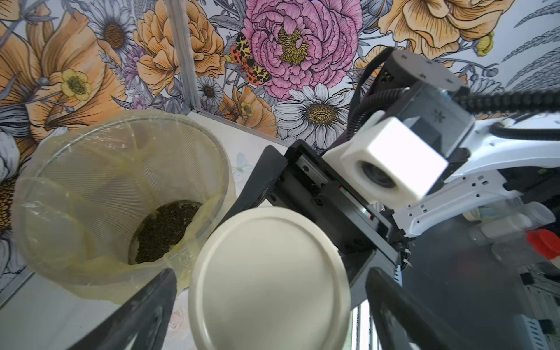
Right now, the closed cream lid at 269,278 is 3 millimeters from the gripper tips.
